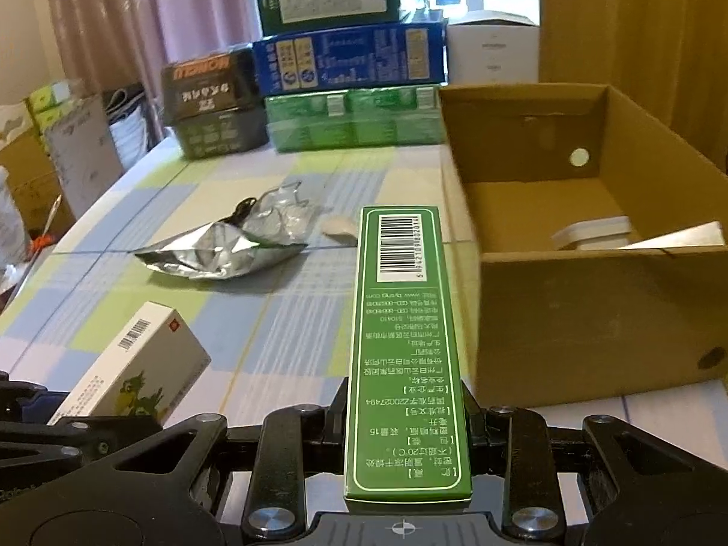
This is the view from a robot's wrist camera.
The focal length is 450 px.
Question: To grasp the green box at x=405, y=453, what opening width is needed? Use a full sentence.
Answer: The real width of the green box at x=405, y=453 is roughly 0.026 m.

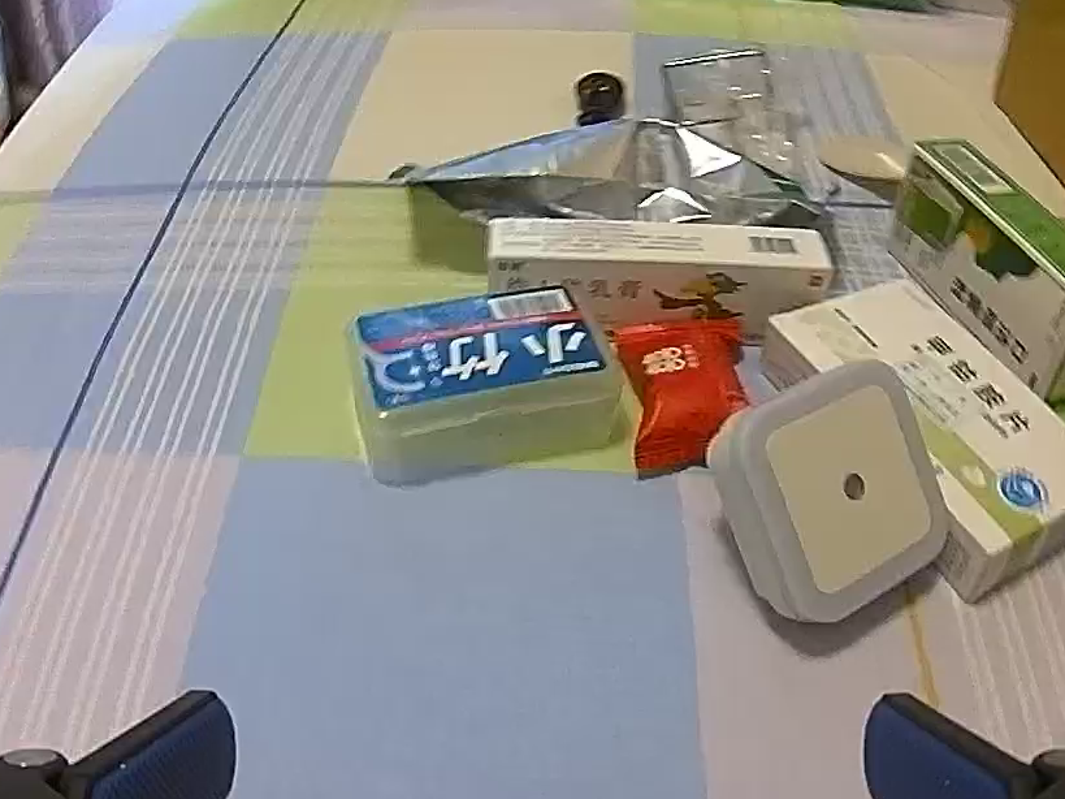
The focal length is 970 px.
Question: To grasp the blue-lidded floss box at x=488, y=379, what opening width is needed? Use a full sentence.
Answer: The real width of the blue-lidded floss box at x=488, y=379 is roughly 0.058 m.

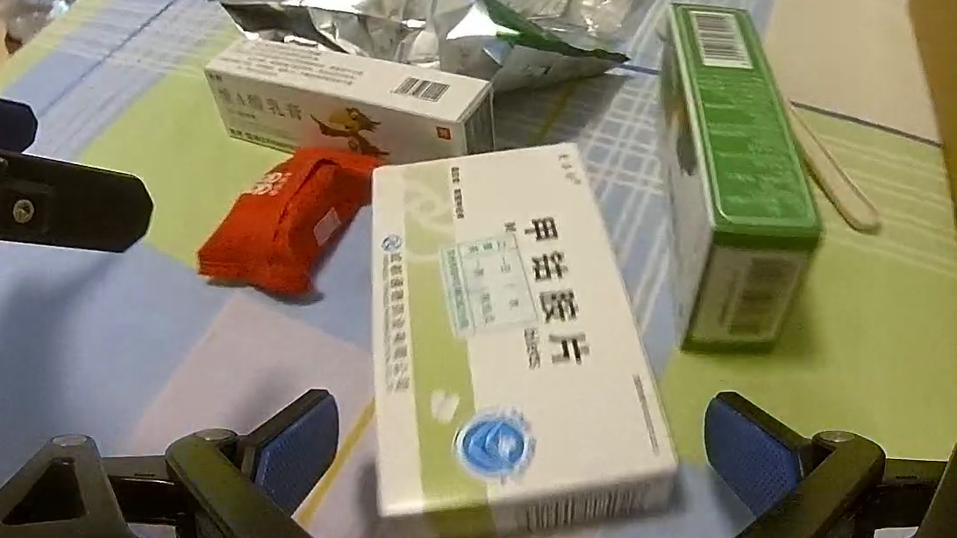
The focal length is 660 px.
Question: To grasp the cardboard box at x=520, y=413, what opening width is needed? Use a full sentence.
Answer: The real width of the cardboard box at x=520, y=413 is roughly 0.069 m.

